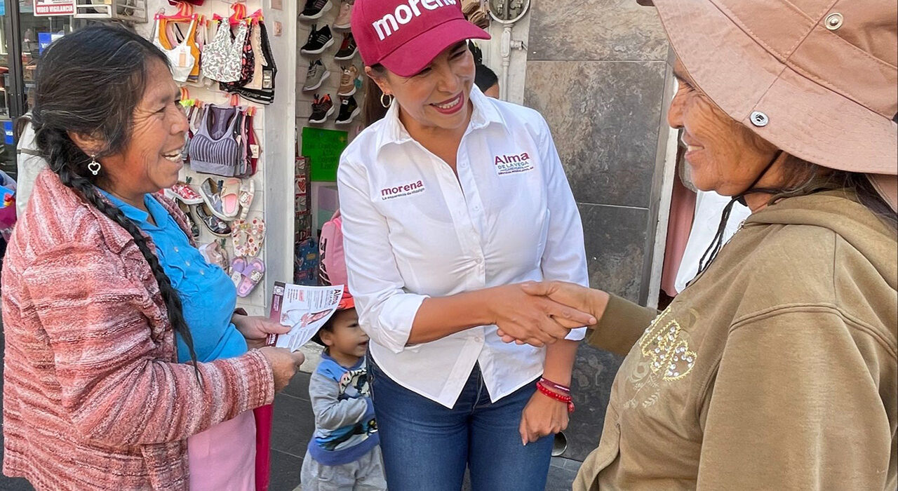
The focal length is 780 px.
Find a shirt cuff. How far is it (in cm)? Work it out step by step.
Position in the image: (397, 320)
Edge pixels: (385, 346), (410, 294)
Size in the image = √((410 - 385)² + (346 - 294)²) = 58 px
Physical size ≈ 10.4 cm
Depth = focal length × physical size / size in the image = 780 × 10.4 / 58 = 139.9 cm
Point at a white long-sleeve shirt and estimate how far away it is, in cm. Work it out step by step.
Position in the image: (456, 240)
Edge pixels: (426, 397), (480, 92)
Size in the image = √((480 - 426)² + (397 - 92)²) = 310 px
Physical size ≈ 57.9 cm
Depth = focal length × physical size / size in the image = 780 × 57.9 / 310 = 145.7 cm
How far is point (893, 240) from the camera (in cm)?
86.2
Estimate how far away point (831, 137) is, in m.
0.88
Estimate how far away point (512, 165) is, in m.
1.47
